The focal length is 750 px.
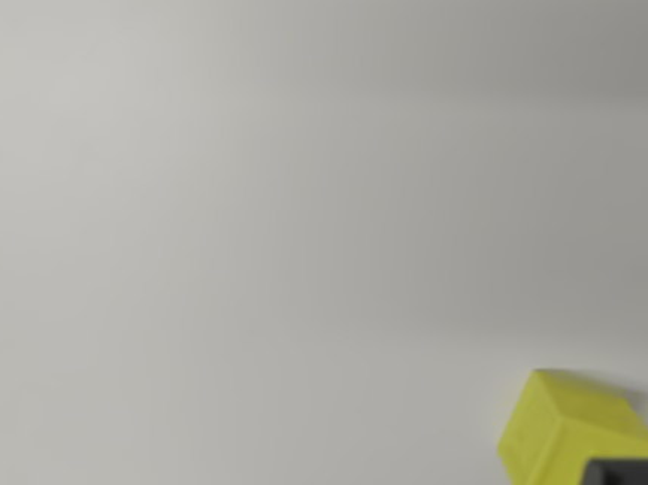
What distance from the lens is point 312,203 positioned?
1.306ft

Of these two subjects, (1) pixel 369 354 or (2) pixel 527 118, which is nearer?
(2) pixel 527 118

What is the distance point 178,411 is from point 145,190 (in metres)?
0.13

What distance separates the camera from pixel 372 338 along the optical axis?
1.378 ft

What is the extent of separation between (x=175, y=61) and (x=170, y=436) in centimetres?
21.2

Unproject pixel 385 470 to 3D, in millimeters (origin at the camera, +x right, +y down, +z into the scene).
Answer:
(37, 135, 444)

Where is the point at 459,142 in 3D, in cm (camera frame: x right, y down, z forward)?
(6.8, -5.1, 39.0)

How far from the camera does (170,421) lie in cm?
43.3

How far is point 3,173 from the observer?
0.39m

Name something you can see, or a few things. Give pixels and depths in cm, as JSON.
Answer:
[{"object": "small yellow plastic cube", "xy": [571, 442], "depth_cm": 38.0}]

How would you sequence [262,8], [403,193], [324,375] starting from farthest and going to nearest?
1. [324,375]
2. [403,193]
3. [262,8]

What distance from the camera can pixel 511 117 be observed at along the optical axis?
38.7 centimetres

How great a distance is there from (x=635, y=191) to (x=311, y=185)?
16.6cm

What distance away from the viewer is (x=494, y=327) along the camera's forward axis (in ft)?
1.38

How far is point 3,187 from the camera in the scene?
0.40m

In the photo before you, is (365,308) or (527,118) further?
(365,308)

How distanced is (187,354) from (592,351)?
0.22 m

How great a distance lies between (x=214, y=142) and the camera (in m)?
0.39
